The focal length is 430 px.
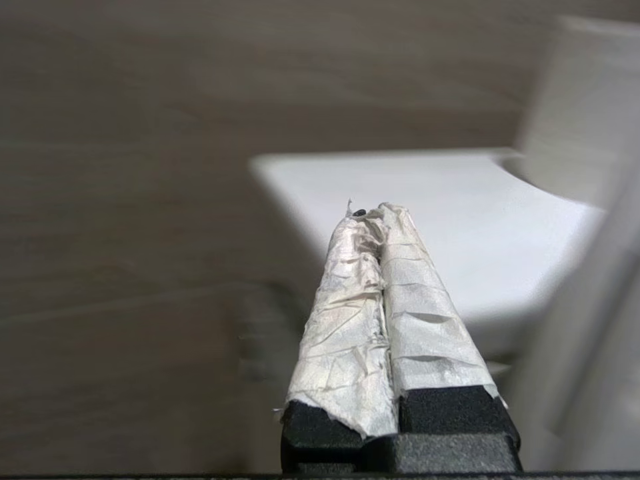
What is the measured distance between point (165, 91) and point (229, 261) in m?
0.17

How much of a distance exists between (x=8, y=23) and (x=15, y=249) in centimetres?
16.4

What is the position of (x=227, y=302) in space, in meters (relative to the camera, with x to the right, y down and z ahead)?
(-0.099, 0.066, 0.464)

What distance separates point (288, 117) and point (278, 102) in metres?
0.02

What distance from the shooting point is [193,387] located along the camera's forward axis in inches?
19.62

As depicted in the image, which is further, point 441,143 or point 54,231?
point 441,143

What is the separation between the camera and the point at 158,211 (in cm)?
38.1

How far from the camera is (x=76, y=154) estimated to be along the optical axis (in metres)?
0.33

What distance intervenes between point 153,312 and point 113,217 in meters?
0.11

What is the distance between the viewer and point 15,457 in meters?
0.44

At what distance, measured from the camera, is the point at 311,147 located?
0.42 m

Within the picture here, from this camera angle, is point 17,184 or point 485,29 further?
point 485,29

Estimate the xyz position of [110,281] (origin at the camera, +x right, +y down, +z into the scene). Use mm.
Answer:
(-188, 37, 392)

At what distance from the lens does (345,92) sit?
407 millimetres

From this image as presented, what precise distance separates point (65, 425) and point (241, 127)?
1.168 feet

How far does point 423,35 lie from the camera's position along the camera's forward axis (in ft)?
1.36

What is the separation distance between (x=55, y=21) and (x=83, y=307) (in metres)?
0.23

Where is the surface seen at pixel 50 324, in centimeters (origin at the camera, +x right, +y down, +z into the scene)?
(-23.9, 7.5, 38.7)

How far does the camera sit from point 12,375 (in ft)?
1.30

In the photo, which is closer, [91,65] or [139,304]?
[91,65]

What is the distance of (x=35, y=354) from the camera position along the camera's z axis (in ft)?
1.30
